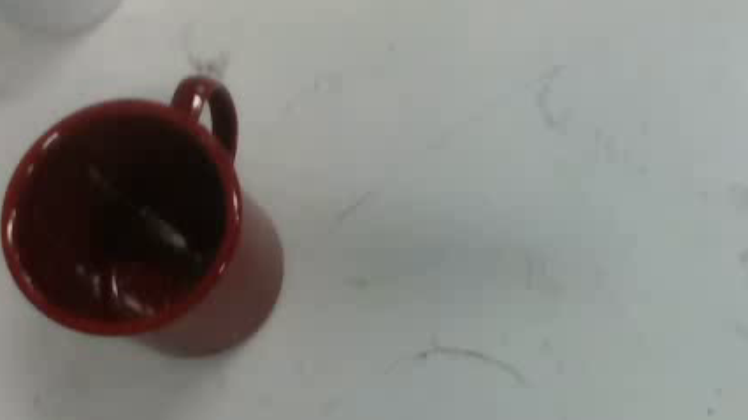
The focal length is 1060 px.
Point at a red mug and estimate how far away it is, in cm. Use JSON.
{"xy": [130, 222], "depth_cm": 52.6}
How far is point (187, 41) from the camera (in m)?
0.552
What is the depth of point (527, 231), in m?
0.526
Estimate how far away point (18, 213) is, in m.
0.456
